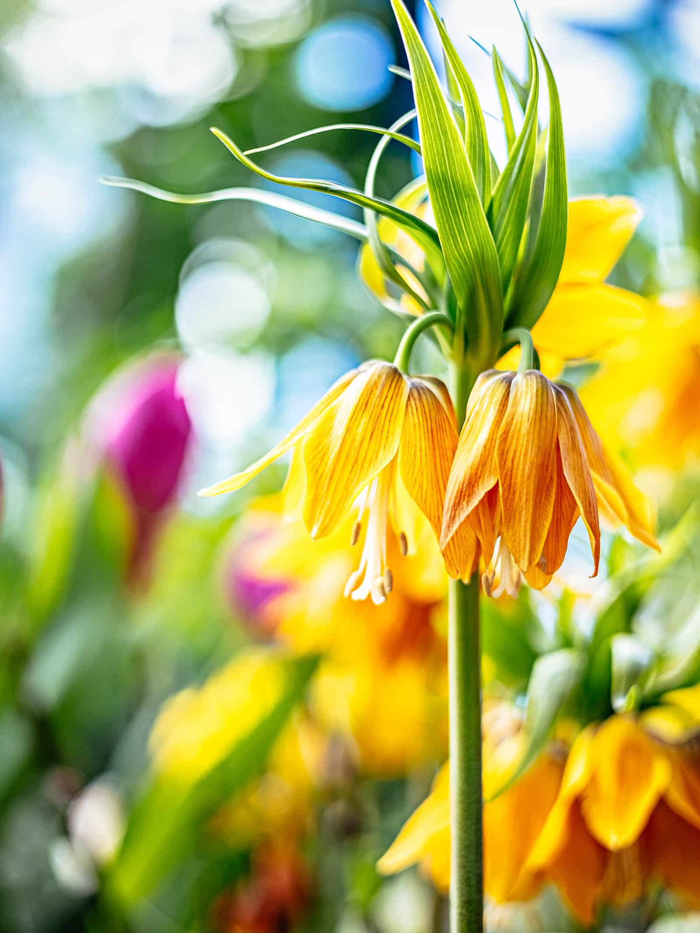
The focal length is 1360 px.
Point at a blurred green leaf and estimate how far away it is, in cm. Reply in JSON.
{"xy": [196, 803], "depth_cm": 52.3}
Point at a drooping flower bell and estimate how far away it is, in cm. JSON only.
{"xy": [369, 464], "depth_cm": 31.8}
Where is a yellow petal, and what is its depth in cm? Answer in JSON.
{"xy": [527, 466], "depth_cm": 30.7}
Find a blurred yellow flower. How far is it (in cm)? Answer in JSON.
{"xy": [575, 291], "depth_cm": 37.3}
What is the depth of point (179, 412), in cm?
64.5
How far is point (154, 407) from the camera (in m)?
0.636
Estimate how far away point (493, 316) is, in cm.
30.9
